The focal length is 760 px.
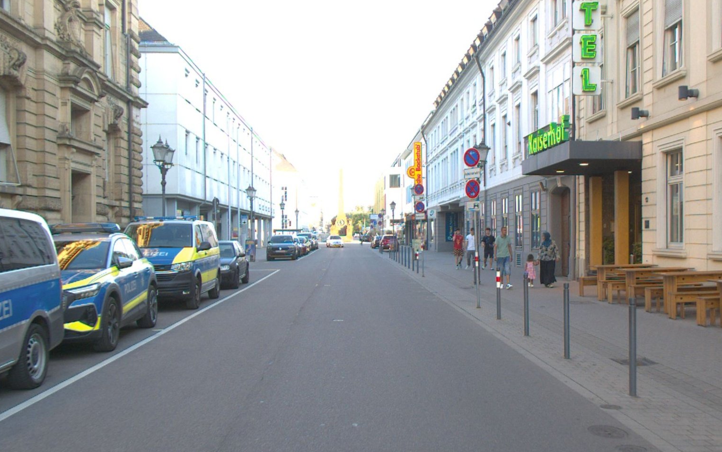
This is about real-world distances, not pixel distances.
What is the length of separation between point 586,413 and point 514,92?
2973cm

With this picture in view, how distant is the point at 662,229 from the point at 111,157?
2386 cm

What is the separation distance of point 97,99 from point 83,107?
0.95m

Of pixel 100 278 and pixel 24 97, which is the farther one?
pixel 24 97

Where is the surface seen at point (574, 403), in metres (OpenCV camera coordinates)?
(2.01, 1.59, 7.08)

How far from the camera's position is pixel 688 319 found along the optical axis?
44.1ft

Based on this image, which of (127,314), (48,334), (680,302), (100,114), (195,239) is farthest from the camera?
(100,114)

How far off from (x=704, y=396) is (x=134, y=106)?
1250 inches

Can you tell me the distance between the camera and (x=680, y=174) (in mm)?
17613

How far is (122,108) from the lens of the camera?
108ft

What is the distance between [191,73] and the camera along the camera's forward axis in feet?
155

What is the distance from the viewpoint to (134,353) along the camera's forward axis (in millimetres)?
10564

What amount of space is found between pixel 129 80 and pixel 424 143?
146ft

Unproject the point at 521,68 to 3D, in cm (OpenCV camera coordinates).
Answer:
(715, -665, 3381)

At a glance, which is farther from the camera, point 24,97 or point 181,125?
point 181,125

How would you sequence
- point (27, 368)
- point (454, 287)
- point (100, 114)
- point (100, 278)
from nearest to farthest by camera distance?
point (27, 368) → point (100, 278) → point (454, 287) → point (100, 114)

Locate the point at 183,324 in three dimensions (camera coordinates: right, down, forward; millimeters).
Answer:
(-3190, 1699, 13946)

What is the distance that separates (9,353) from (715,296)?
10.7 meters

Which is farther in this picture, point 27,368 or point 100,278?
point 100,278

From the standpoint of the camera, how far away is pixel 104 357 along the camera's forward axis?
33.8ft

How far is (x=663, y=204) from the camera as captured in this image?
18271mm

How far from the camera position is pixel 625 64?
21.1 m

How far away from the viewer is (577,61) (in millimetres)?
21917
